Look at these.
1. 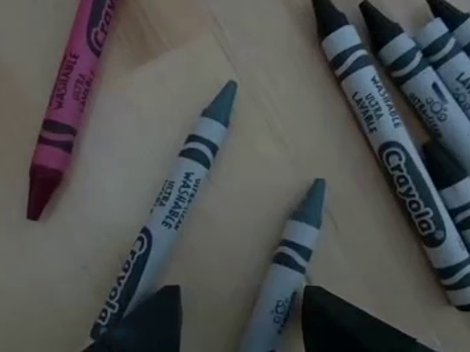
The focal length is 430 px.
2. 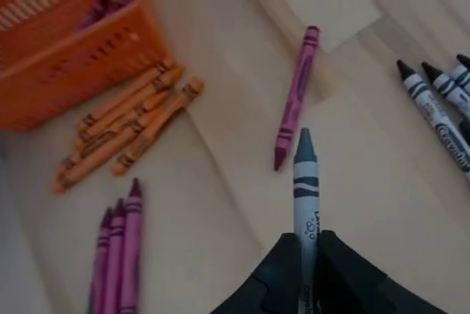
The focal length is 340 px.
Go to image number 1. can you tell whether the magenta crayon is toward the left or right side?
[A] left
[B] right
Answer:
A
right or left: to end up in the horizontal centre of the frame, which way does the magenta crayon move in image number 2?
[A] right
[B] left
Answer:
B
